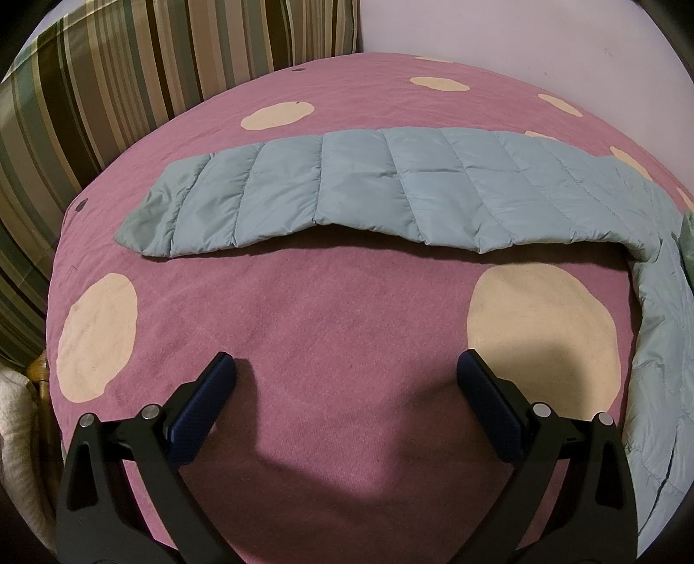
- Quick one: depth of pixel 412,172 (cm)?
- 15.4 centimeters
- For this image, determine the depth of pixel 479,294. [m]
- 0.120 meters
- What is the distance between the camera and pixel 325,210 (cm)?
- 13.3 centimeters
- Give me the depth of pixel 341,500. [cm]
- 7.1 centimeters
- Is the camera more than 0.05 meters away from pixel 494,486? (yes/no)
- yes
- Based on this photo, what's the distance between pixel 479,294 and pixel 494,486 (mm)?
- 88 millimeters
